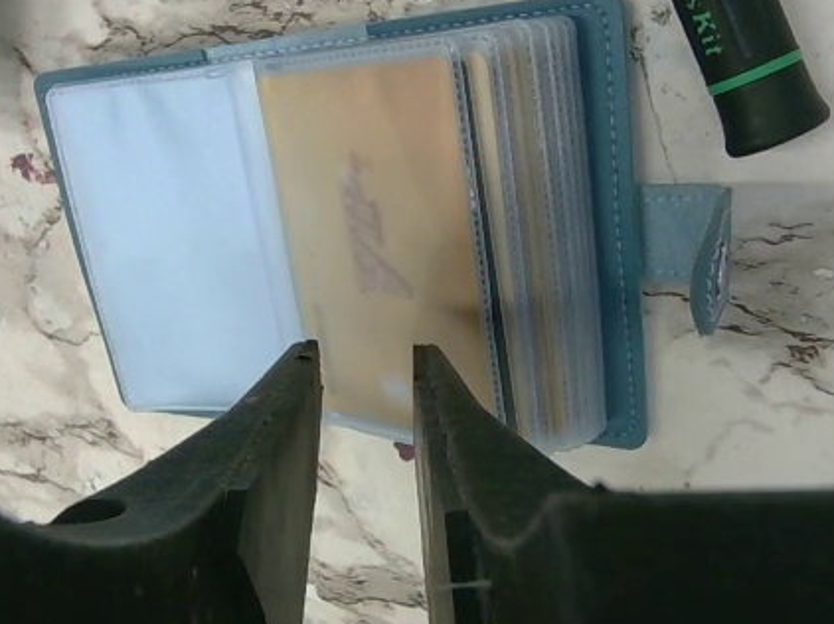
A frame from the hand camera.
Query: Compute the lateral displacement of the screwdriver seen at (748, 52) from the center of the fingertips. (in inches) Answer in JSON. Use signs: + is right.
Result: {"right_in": 2.6}
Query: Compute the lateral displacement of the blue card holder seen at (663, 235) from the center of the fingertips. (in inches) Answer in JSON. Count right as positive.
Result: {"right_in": 2.5}
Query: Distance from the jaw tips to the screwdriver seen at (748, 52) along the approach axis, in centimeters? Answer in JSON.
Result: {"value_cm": 3.1}
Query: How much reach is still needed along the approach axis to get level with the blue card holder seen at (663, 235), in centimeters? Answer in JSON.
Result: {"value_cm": 2.8}
